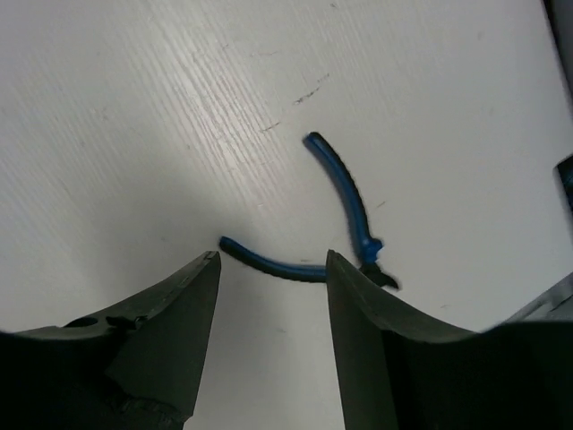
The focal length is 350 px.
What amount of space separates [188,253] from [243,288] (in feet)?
0.166

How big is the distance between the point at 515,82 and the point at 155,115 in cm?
29.9

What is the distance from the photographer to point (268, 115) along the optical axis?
0.849 ft

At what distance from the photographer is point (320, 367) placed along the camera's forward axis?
0.979ft

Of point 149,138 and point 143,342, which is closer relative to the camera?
point 143,342

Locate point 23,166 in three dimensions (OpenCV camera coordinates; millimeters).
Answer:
(-174, -36, 229)

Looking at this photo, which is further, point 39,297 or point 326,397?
point 326,397

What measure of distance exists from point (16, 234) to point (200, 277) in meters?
0.191

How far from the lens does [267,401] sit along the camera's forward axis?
0.292 meters

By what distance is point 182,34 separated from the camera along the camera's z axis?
23.8cm

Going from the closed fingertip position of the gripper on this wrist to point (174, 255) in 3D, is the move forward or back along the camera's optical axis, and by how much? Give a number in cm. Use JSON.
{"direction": "forward", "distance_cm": 10.9}

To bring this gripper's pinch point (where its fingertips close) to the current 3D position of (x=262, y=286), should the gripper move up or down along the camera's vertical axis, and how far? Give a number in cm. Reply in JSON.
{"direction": "down", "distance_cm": 3.5}

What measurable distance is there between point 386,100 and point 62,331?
10.62 inches

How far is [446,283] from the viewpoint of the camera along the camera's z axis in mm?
315

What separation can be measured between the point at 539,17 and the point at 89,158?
1.239 feet

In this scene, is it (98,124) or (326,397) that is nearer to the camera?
(98,124)

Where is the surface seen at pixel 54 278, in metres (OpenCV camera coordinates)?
(-0.162, 0.040, 0.242)

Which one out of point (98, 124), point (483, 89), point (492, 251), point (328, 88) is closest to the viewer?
point (98, 124)

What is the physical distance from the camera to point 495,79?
29.6 centimetres

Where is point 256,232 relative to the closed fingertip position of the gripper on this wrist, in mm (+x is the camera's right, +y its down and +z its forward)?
(-17, -7, 120)

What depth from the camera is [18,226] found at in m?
0.233

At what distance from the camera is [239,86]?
0.251 meters

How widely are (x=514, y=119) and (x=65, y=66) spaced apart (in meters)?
0.354

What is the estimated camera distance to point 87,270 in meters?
0.246

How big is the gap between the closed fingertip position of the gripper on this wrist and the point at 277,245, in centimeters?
12.5

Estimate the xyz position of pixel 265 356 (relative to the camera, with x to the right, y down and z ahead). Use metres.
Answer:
(-0.017, 0.112, 0.286)

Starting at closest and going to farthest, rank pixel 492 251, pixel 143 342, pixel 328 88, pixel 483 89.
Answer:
1. pixel 143 342
2. pixel 328 88
3. pixel 483 89
4. pixel 492 251
